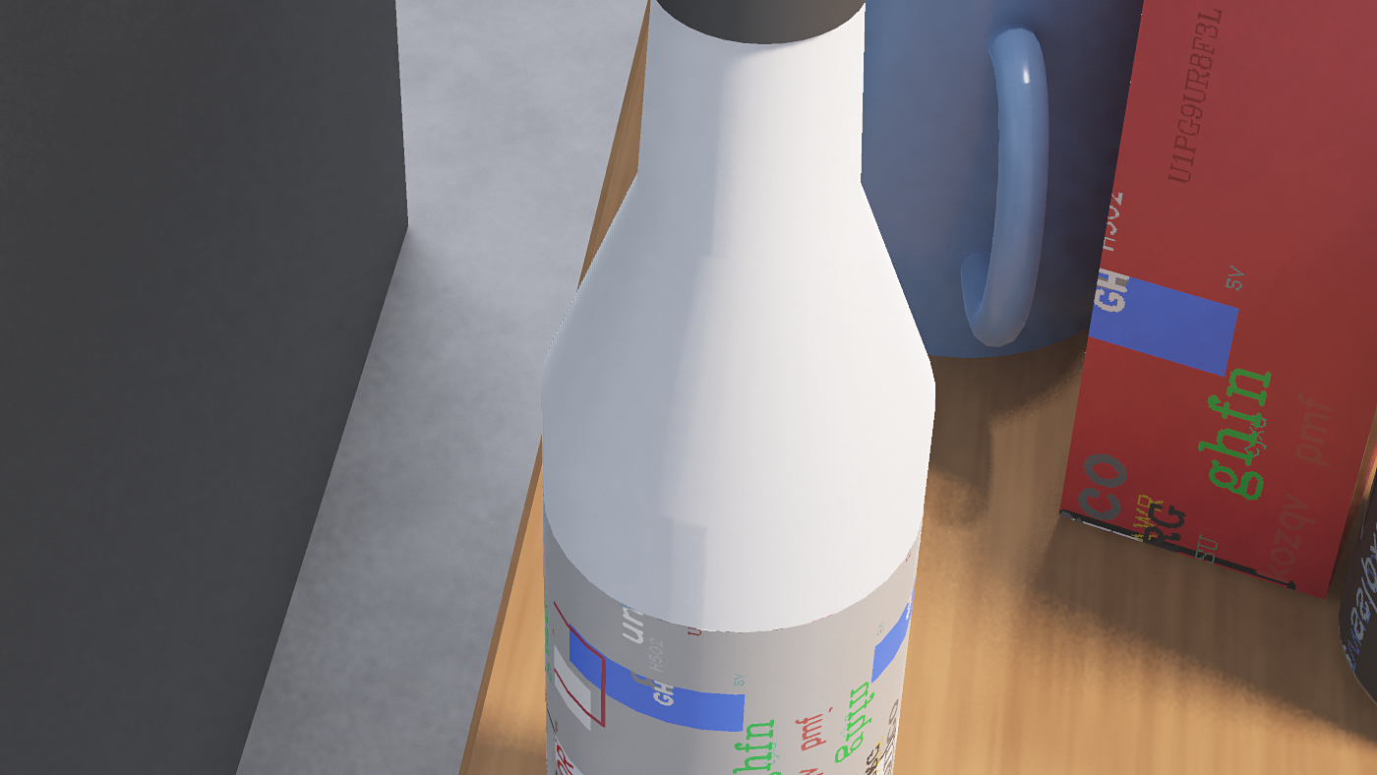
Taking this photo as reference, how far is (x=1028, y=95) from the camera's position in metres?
0.57

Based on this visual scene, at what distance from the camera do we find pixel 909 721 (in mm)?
571

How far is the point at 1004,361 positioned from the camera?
646mm

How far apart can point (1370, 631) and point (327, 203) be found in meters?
1.19

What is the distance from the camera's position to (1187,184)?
53.9 centimetres

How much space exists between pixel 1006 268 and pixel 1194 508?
6.4cm

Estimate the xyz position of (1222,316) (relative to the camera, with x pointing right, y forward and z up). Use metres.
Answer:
(0.103, 0.557, 0.014)

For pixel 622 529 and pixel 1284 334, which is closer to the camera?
pixel 622 529

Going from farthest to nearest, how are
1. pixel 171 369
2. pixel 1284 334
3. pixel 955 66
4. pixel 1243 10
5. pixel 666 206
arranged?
pixel 171 369 > pixel 955 66 > pixel 1284 334 > pixel 1243 10 > pixel 666 206

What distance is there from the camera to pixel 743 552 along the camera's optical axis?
0.42 meters

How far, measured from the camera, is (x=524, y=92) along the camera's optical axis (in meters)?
2.07

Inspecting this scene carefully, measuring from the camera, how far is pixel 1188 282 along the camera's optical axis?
0.56 meters

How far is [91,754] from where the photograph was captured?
4.345ft

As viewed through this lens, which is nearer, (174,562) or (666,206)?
(666,206)

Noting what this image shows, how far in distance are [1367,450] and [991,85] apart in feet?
0.35

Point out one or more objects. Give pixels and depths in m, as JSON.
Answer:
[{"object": "mug", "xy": [952, 155], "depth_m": 0.607}]

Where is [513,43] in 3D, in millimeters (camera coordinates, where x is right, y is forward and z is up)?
(-127, 2112, 251)

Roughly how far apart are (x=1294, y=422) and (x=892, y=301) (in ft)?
0.56
